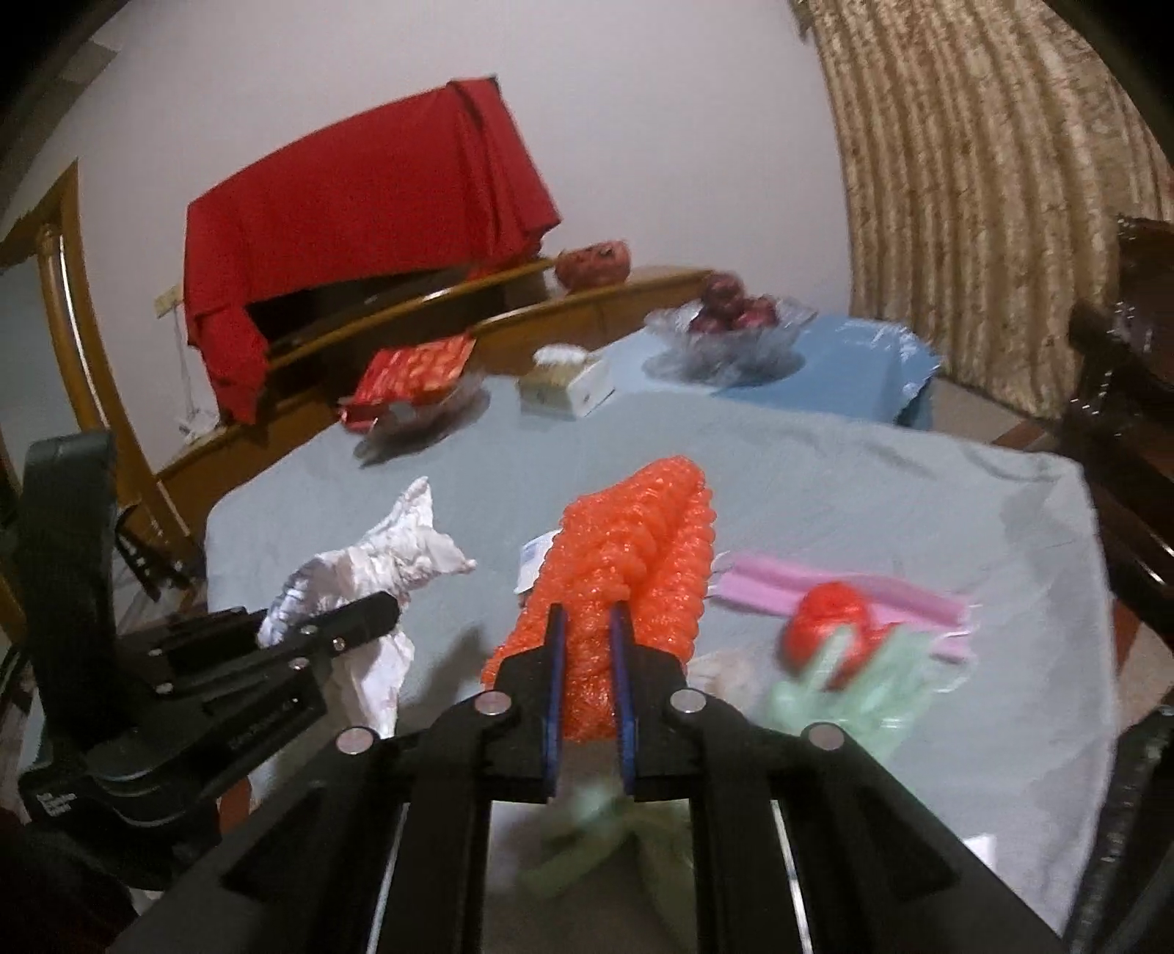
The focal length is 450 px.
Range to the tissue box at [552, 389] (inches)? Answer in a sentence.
The depth of the tissue box at [552, 389] is 23.6 in.
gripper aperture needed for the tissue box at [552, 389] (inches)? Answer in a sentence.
The physical width of the tissue box at [552, 389] comes out to 2.9 in.
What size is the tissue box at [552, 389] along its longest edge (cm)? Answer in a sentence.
The longest side of the tissue box at [552, 389] is approximately 13.8 cm.
